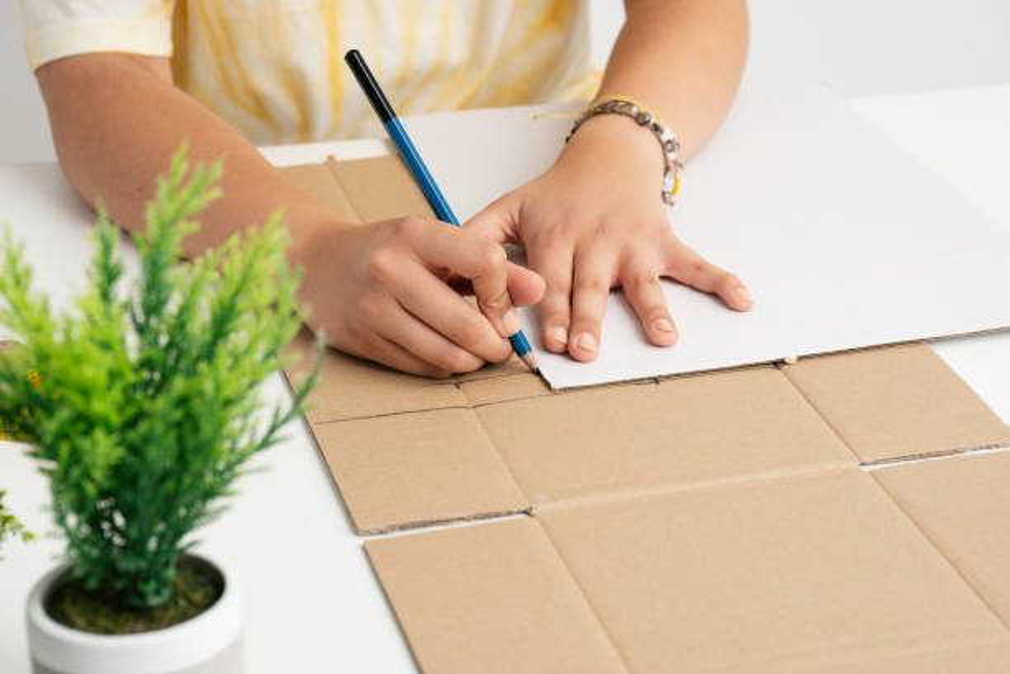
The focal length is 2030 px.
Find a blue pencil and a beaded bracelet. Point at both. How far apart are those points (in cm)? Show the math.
Blue pencil: pixel (420, 172), depth ≈ 94.6 cm
Beaded bracelet: pixel (647, 123), depth ≈ 99.3 cm
Difference in the image plane ≈ 11.3 cm
Depth difference = 99.3 - 94.6 = 4.7 cm
Straight-line distance = √(difference in the image plane² + depth difference²) = √(11.3² + 4.7²) = 12.2 cm
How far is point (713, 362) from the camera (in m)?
0.844
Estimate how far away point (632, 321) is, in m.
0.875
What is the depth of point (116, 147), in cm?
92.8
